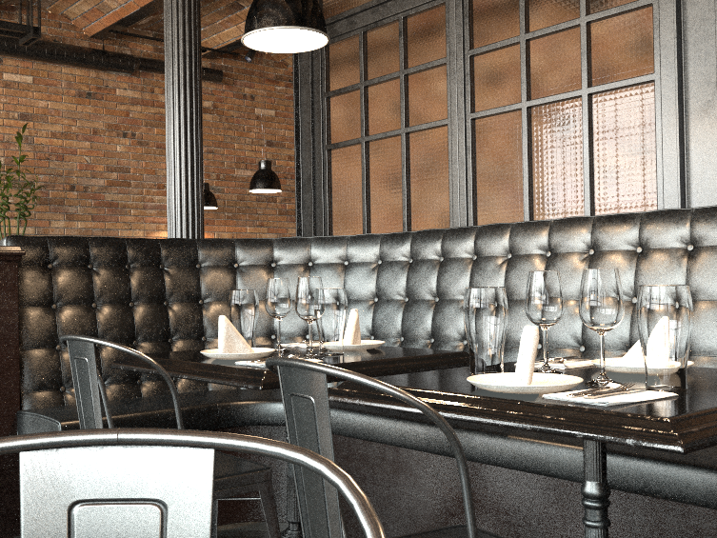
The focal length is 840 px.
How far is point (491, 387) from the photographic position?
5.50ft

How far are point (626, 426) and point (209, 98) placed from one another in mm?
8410

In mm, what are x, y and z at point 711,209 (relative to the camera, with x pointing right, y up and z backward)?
(1127, 188, -2765)

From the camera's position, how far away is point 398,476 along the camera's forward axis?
9.87 ft

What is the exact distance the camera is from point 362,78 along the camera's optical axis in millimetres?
4634

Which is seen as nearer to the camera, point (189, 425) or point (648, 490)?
point (648, 490)

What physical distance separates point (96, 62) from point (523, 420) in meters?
7.54

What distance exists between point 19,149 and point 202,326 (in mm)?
4868

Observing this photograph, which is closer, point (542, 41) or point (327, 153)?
point (542, 41)

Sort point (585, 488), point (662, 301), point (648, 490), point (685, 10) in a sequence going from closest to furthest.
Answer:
point (662, 301)
point (585, 488)
point (648, 490)
point (685, 10)

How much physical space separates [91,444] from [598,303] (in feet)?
4.19

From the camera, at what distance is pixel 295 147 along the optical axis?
5.04m

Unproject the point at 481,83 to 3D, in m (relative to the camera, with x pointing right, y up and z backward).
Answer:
(0.58, 0.88, -4.03)

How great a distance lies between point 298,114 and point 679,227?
2759 mm

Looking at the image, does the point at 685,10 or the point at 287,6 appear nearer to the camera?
the point at 287,6

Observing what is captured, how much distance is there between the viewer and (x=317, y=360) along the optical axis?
7.86 ft

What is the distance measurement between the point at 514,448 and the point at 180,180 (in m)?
2.57

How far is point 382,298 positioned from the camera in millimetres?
3807

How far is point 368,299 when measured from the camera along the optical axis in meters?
3.85

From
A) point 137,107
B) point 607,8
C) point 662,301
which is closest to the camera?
point 662,301

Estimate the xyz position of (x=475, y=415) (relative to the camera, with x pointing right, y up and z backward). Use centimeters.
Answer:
(22, -28, -160)

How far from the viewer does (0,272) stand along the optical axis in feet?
10.7

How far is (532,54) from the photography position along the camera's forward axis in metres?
3.82
